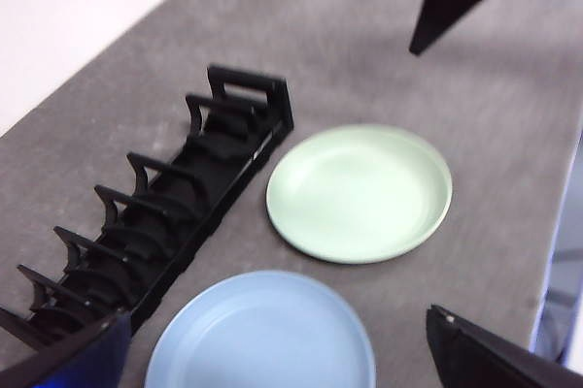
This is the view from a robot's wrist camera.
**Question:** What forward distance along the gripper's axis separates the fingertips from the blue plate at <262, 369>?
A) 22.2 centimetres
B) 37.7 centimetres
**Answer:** A

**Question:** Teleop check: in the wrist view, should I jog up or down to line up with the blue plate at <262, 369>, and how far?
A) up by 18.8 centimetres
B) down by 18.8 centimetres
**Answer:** B

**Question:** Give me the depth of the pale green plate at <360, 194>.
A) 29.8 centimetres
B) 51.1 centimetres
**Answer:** B

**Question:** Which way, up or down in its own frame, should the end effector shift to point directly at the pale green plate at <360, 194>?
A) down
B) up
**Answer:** A

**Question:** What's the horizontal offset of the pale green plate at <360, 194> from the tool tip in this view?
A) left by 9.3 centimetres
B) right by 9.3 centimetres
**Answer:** B

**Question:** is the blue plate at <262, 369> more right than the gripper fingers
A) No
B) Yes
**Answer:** A

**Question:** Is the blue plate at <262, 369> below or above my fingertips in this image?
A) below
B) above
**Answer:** A

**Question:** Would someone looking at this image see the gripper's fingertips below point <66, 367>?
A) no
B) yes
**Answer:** A

